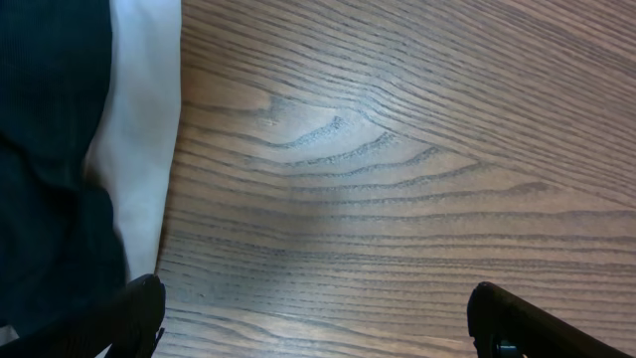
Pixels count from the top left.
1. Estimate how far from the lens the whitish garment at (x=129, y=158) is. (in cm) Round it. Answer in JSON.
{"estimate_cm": 14}
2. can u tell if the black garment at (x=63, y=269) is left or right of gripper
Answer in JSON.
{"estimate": "left"}
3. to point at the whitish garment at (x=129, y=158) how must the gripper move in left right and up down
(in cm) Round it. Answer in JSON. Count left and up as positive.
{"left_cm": 8, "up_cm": 2}
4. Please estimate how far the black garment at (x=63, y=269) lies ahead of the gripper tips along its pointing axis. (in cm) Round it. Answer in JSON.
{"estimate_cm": 4}
